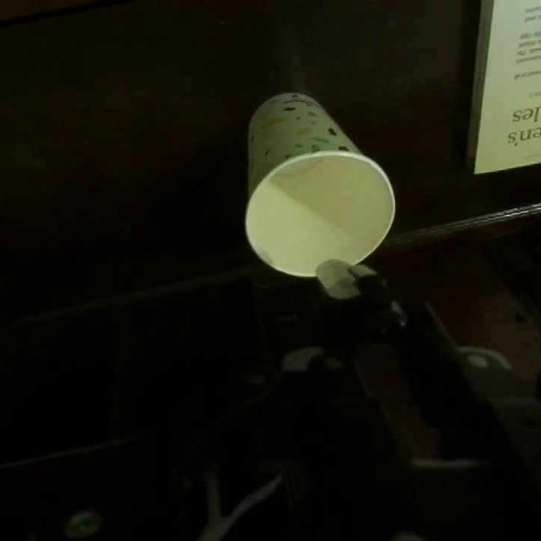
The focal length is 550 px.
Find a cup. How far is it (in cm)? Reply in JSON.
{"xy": [320, 215], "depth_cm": 36.4}
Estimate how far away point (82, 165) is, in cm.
38.9
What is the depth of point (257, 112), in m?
0.377
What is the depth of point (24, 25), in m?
0.327
